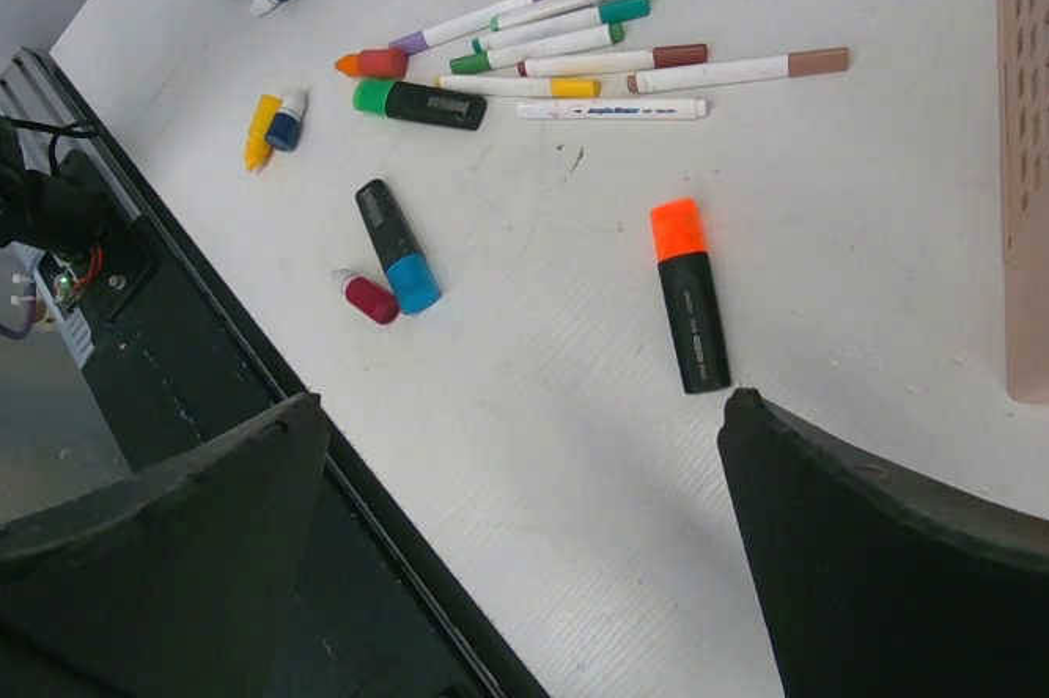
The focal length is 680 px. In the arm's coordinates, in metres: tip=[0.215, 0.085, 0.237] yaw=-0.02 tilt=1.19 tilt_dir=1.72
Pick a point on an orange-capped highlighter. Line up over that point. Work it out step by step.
Orange-capped highlighter: pixel (677, 227)
Spot straight below the gripper: (704, 469)
Gap right in the image ≈ -0.002 m
Gap up in the image ≈ 0.128 m
Image right, in the arm's axes = (cos(yaw), sin(yaw)) = (cos(-0.02), sin(-0.02)) = (1.000, -0.020)
Image up, in the arm's axes = (-sin(yaw), cos(yaw)) = (0.020, 1.000)
Move = gap right × image right + gap up × image up = -0.002 × (1.000, -0.020) + 0.128 × (0.020, 1.000) = (0.001, 0.128) m
Target = tip + move = (0.215, 0.085) + (0.001, 0.128) = (0.216, 0.213) m
Length of the move = √(0.001² + 0.128²) = 0.128 m
Lined up before moving (within 0.02 m)? 0.128 ≥ 0.02, so no
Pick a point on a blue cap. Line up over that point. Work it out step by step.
Blue cap: pixel (412, 285)
Spot straight below the gripper: (704, 469)
Gap right in the image ≈ -0.170 m
Gap up in the image ≈ 0.120 m
Image right, in the arm's axes = (cos(yaw), sin(yaw)) = (cos(-0.02), sin(-0.02)) = (1.000, -0.020)
Image up, in the arm's axes = (-sin(yaw), cos(yaw)) = (0.020, 1.000)
Move = gap right × image right + gap up × image up = -0.170 × (1.000, -0.020) + 0.120 × (0.020, 1.000) = (-0.168, 0.123) m
Target = tip + move = (0.215, 0.085) + (-0.168, 0.123) = (0.047, 0.208) m
Length of the move = √((-0.168)² + 0.123²) = 0.208 m
Lined up before moving (within 0.02 m)? 0.208 ≥ 0.02, so no
